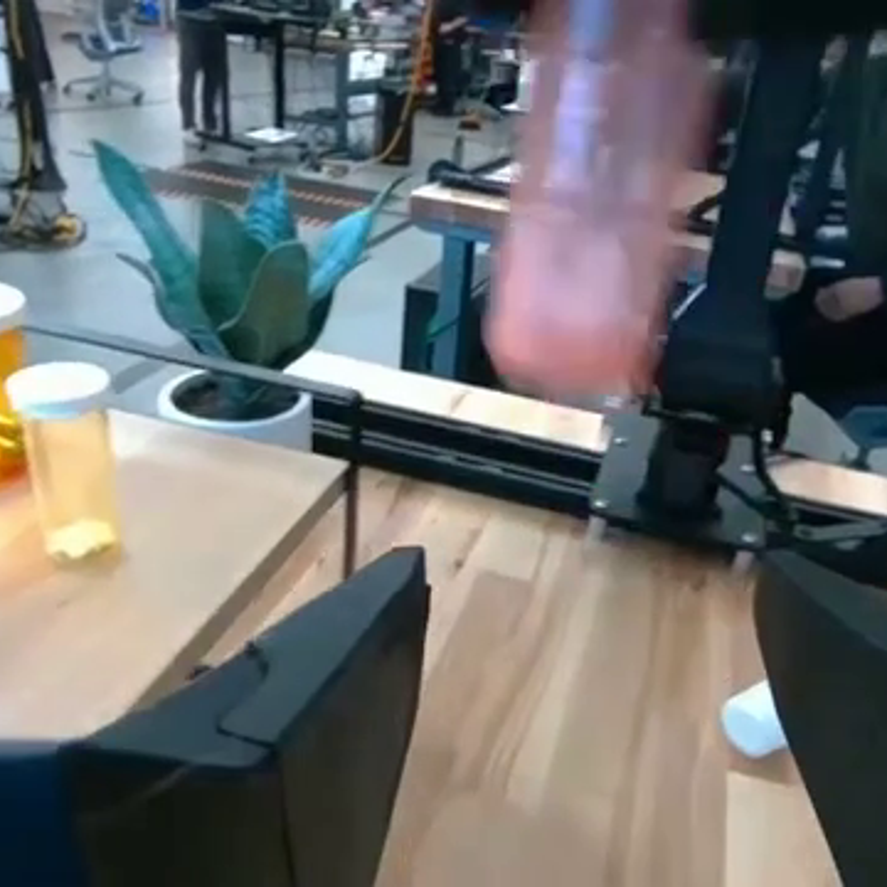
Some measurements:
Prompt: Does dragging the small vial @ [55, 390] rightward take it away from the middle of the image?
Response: no

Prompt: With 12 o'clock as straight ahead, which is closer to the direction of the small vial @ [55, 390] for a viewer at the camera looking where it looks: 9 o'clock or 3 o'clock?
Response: 9 o'clock

